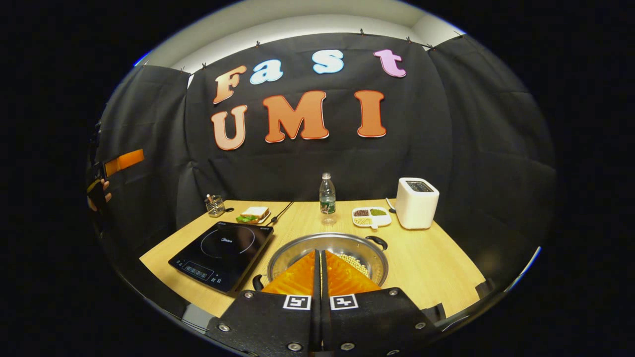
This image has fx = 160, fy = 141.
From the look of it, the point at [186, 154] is 79.4 cm from the camera.
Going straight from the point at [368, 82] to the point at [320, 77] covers 27.3 cm.
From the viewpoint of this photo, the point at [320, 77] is 70.8 cm away.
